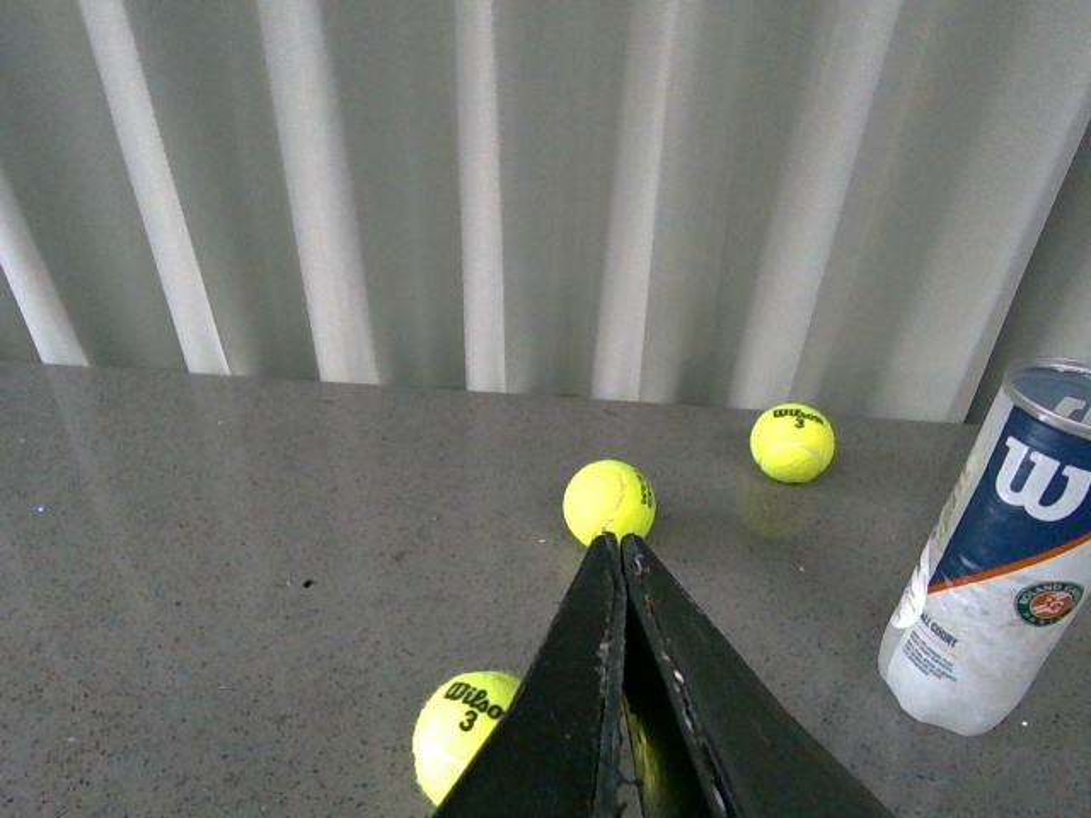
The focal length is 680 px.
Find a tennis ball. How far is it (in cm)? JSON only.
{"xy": [611, 501], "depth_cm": 47.0}
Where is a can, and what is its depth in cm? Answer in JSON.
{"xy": [999, 553], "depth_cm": 31.8}
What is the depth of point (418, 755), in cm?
31.3
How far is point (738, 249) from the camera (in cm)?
62.6
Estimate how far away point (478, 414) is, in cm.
66.7
